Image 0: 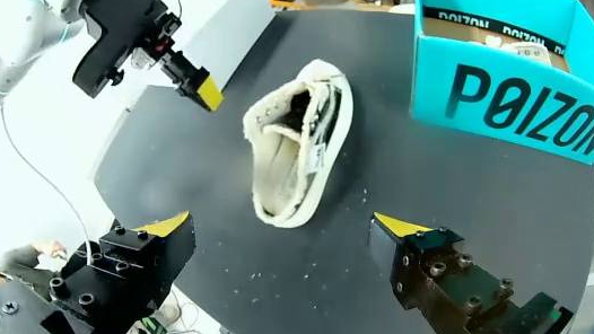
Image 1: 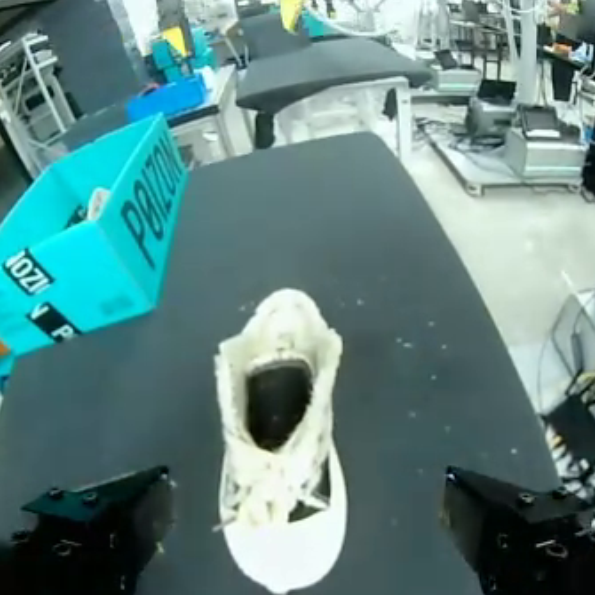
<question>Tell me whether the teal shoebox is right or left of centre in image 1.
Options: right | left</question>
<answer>left</answer>
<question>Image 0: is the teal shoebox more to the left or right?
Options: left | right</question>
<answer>right</answer>
